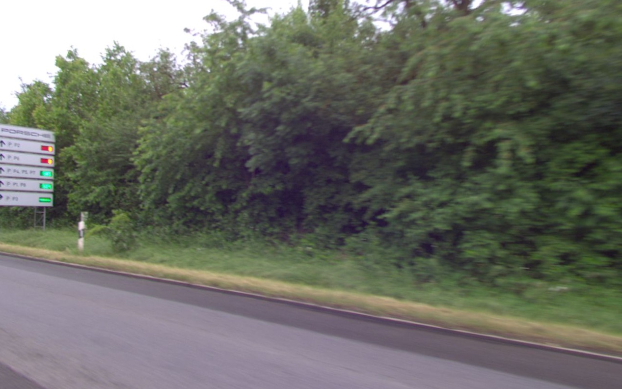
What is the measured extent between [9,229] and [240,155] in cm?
1640

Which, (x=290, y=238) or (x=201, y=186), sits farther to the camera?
(x=201, y=186)

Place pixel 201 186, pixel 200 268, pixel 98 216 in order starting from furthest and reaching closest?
pixel 98 216
pixel 201 186
pixel 200 268

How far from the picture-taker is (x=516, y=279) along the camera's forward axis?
889cm

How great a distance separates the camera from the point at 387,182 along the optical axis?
39.9ft

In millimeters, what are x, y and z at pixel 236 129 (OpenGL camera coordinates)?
(-2402, 2013, -15609)

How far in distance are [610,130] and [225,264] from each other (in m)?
8.14

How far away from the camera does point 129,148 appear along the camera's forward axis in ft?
63.0

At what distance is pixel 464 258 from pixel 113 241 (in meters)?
10.5

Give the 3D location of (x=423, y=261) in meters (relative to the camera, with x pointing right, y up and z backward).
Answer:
(2.31, -1.35, -10.45)

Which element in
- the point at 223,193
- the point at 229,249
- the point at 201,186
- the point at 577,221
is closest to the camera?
the point at 577,221

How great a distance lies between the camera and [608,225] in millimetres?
9098

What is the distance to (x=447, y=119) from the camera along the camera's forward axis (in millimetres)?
10742

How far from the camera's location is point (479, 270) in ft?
32.3

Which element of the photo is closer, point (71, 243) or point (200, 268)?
point (200, 268)

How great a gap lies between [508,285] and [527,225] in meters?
1.42

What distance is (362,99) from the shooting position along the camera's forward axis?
1309cm

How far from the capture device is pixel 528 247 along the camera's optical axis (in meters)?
9.81

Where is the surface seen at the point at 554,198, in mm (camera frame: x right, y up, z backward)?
(4550, -66, -9712)

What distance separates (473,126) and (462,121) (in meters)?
0.37

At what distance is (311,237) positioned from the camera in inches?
517

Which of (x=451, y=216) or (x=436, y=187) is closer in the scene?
(x=451, y=216)

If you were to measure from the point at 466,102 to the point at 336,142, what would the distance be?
181 inches
